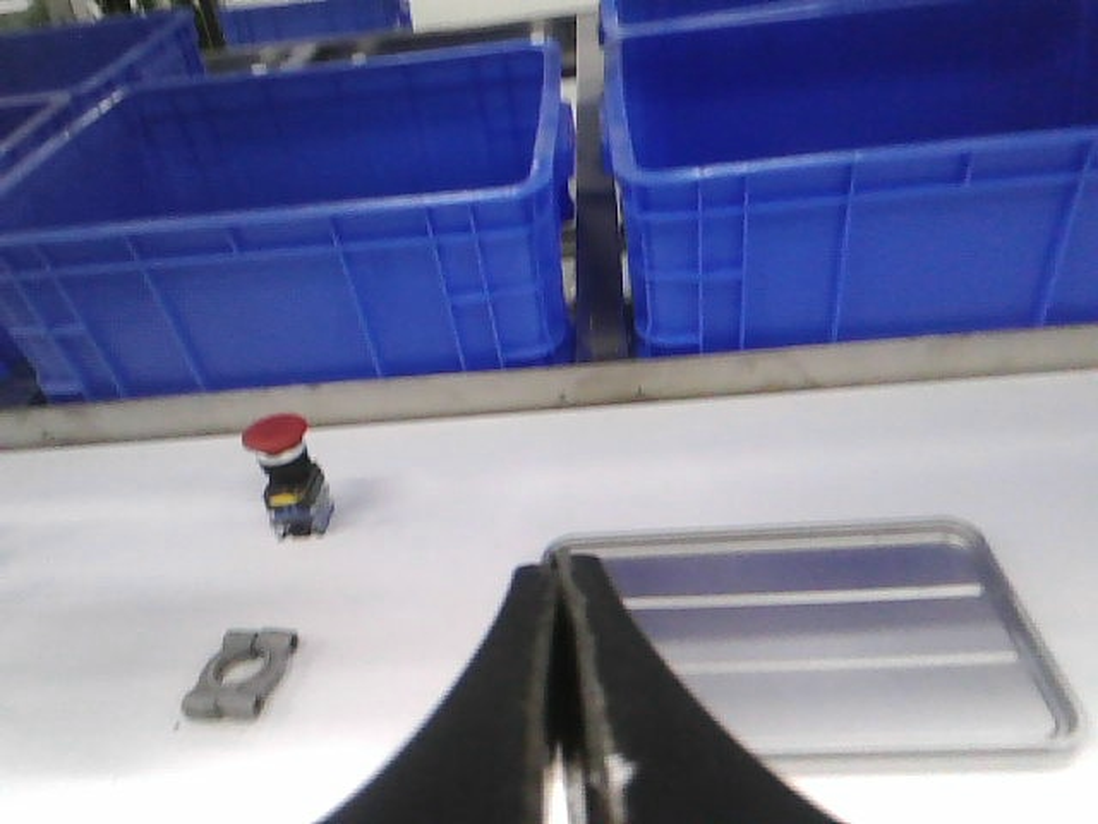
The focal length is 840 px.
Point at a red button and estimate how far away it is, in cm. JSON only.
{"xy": [277, 433], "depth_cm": 50.5}
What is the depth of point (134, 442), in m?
0.662
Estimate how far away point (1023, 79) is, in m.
0.760
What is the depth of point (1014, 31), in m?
0.736
